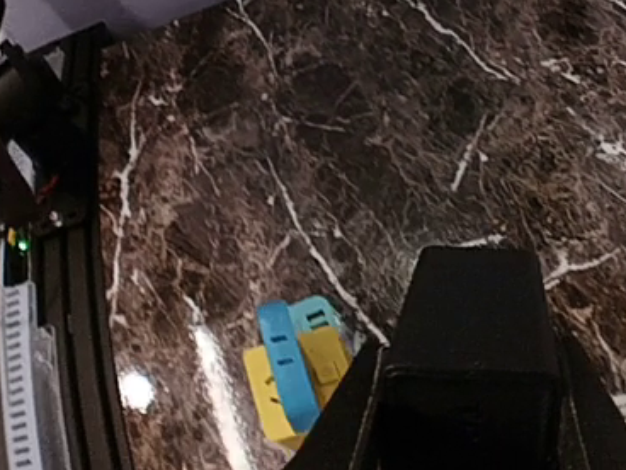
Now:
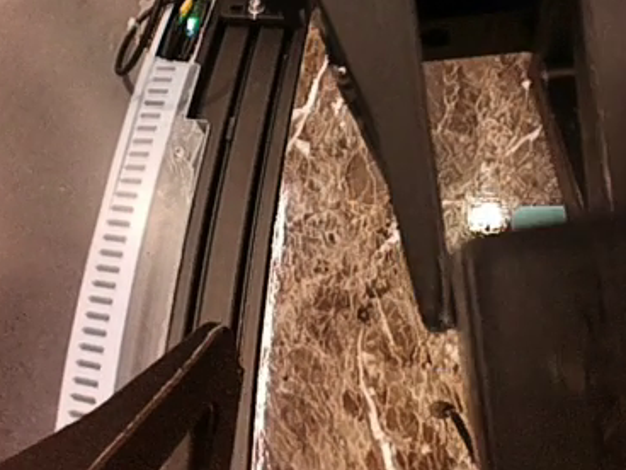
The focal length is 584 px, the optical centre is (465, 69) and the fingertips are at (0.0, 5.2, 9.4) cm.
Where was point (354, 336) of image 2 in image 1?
[196, 453]
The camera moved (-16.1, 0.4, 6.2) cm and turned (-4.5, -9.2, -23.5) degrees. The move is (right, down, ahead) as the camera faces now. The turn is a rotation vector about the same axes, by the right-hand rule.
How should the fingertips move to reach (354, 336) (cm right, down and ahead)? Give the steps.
Same point in image 1: (196, 453)
Lens distortion: too large to triangulate
Depth by eye ≈ 31.5 cm
Right of the camera ≈ -6.5 cm
Down from the camera ≈ 15.6 cm
From the fingertips = (right, down, depth) - fingertips = (-6.5, 15.6, 31.5) - (0.0, 5.2, 9.4) = (-6.5, 10.4, 22.1) cm
Between the fingers? no
